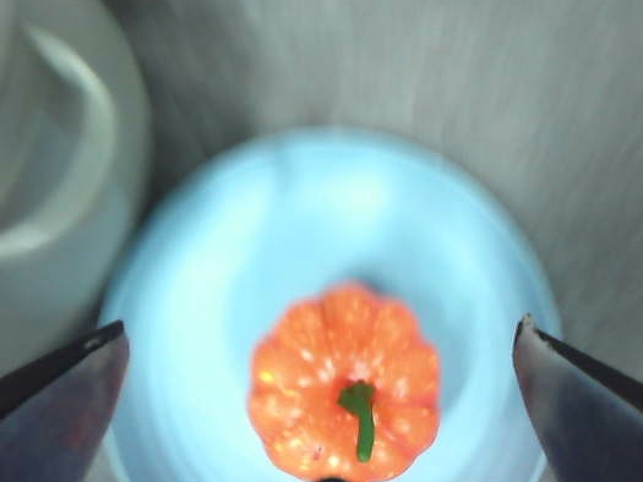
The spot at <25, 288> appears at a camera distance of 21 centimetres.
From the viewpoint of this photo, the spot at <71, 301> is 24 centimetres away.
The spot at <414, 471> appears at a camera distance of 25 centimetres.
